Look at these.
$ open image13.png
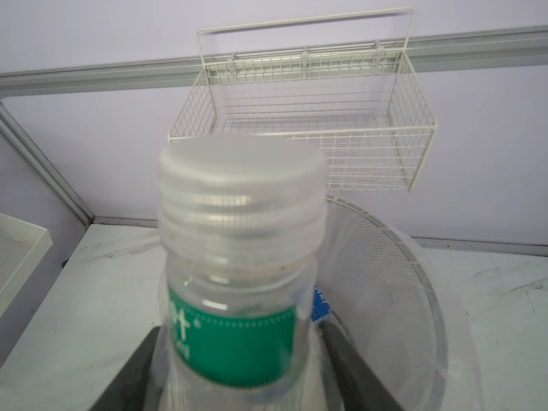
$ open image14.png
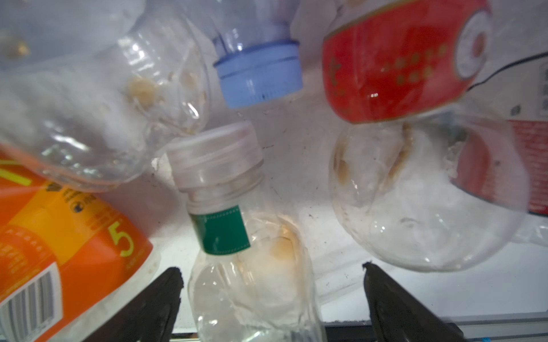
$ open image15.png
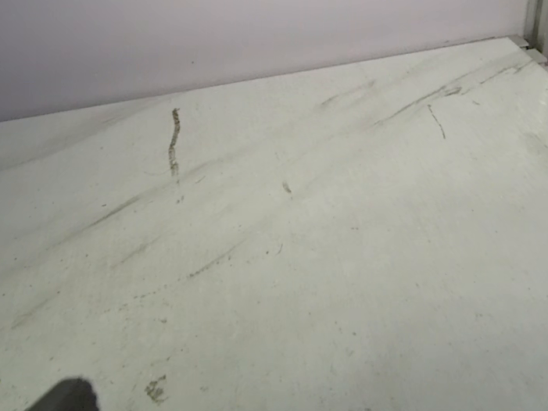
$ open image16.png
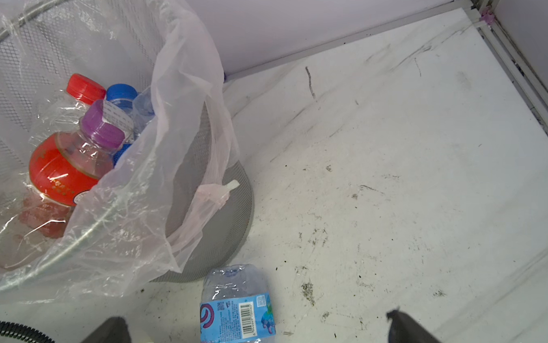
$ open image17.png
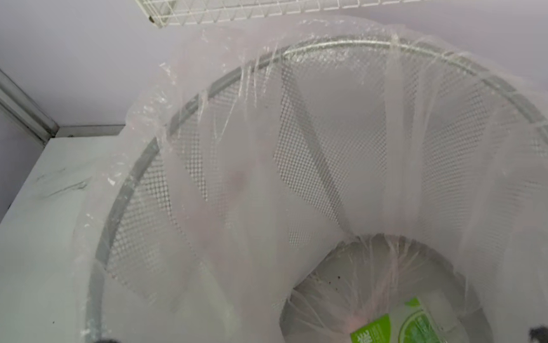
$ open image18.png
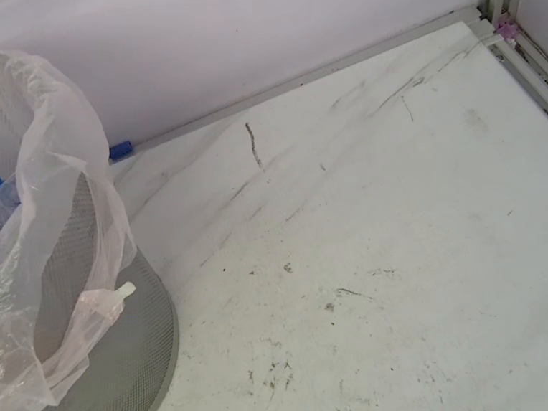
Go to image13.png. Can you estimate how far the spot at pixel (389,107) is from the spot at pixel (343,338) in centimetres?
39.3 cm.

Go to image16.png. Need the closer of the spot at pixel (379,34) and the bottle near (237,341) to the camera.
The bottle near (237,341).

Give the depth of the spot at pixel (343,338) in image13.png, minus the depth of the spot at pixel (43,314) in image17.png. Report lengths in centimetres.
-52.3 cm.

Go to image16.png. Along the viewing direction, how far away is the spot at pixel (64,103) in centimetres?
31.4 cm.

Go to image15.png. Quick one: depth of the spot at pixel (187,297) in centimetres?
26.6 cm.

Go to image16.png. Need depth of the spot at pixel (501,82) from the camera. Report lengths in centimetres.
43.2 cm.

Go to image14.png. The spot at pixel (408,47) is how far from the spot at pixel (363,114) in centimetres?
2.4 cm.

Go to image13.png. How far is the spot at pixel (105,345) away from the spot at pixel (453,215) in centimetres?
75.7 cm.

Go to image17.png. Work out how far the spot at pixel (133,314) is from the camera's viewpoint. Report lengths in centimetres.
24.8 cm.

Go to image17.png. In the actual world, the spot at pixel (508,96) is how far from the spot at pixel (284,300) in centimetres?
31.6 cm.

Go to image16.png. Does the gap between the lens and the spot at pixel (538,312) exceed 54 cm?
No.

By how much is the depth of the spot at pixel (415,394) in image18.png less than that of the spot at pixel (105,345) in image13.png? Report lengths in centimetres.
8.4 cm.

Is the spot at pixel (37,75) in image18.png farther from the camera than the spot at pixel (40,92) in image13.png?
No.

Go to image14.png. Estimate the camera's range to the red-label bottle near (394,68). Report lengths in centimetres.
6.4 cm.

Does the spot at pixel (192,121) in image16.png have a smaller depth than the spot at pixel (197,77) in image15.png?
Yes.

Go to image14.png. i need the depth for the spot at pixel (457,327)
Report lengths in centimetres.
21.8 cm.

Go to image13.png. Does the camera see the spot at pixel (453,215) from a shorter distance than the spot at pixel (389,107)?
No.

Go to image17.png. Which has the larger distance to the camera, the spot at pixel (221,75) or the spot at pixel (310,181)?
The spot at pixel (310,181).

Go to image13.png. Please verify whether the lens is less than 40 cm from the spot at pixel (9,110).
No.

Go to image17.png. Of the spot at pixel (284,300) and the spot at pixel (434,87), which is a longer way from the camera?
The spot at pixel (284,300).

